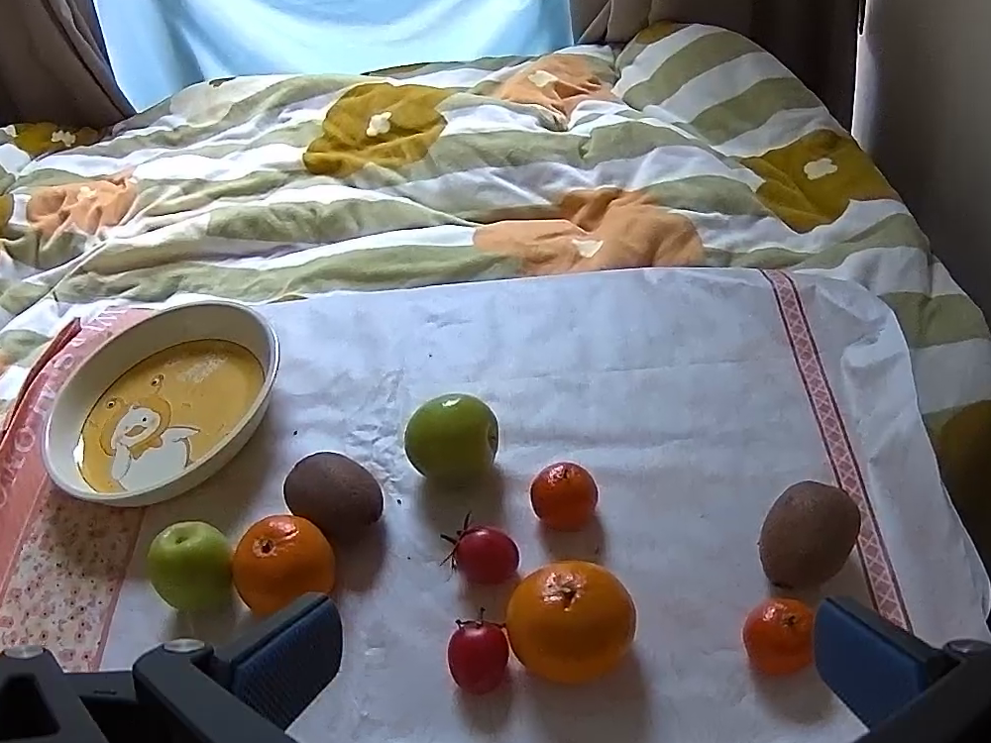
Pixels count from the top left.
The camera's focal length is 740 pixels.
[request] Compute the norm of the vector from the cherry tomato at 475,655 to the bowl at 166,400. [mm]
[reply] 331
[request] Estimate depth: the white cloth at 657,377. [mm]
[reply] 500
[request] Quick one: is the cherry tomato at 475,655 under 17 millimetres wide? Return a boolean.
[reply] False
